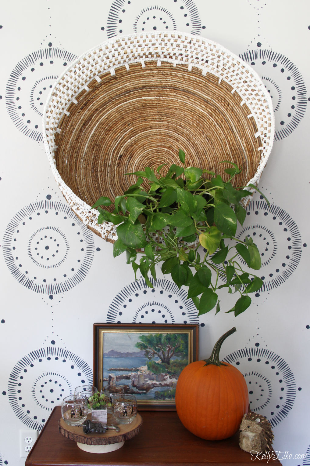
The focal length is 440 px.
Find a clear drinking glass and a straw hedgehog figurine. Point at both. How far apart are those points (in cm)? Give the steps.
Clear drinking glass: at (74, 409), depth ≈ 136.3 cm
Straw hedgehog figurine: at (255, 433), depth ≈ 130.5 cm
Difference in the image plane ≈ 54.8 cm
Depth difference = 136.3 − 130.5 = 5.8 cm
Distance = √(difference in the image plane² + depth difference²) = √(54.8² + 5.8²) = 55.1 cm
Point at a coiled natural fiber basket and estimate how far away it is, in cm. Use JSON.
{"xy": [153, 115], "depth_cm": 155.3}
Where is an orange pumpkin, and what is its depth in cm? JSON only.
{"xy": [212, 396], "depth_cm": 135.6}
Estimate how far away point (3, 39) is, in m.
1.625
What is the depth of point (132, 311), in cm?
162.5
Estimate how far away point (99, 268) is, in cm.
162.7
